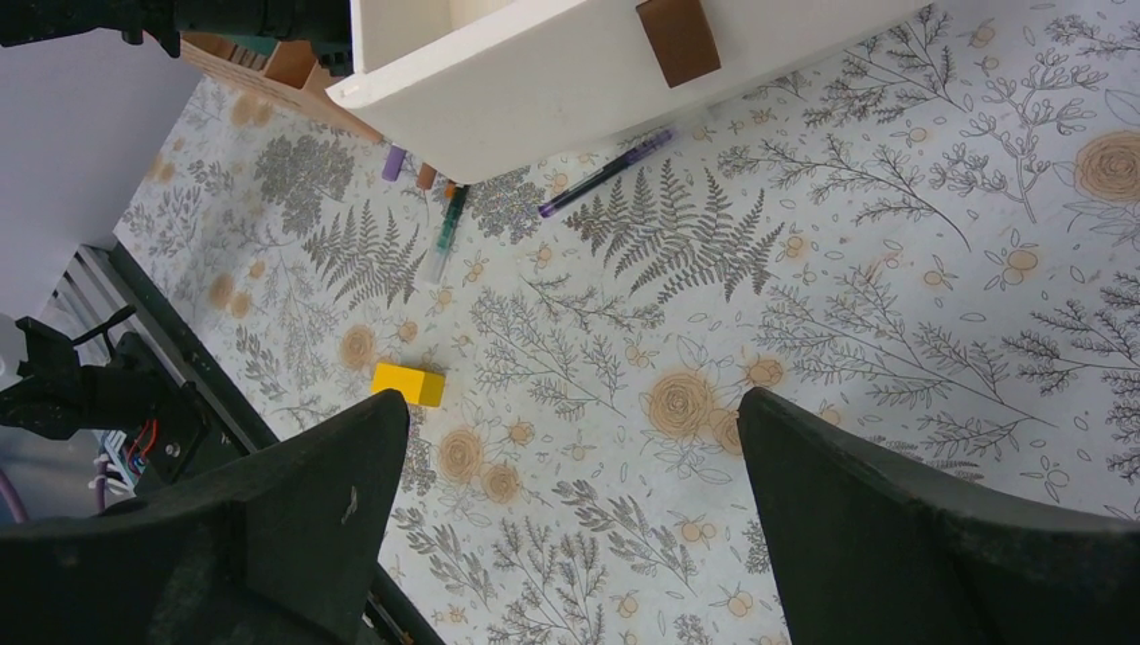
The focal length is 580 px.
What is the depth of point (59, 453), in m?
0.67
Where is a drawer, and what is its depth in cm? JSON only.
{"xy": [496, 83], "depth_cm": 21.8}
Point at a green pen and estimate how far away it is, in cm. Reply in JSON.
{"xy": [433, 269], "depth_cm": 48.2}
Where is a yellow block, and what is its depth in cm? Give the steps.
Location: (417, 383)
Opposite edges: (374, 378), (441, 392)
Span in pixels = sqrt((441 - 374)**2 + (392 - 378)**2) = 68 px
Physical span ~ 5.4 cm
Depth = focal length * physical span / span in pixels = 580 * 5.4 / 68 = 46.1 cm
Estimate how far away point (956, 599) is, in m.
0.06
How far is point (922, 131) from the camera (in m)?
0.34
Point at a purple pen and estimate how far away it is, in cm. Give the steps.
Location: (663, 137)
Opposite edges: (539, 214), (674, 130)
Span in pixels = sqrt((674 - 539)**2 + (214 - 130)**2) = 159 px
Physical span ~ 11.6 cm
Depth = focal length * physical span / span in pixels = 580 * 11.6 / 159 = 42.3 cm
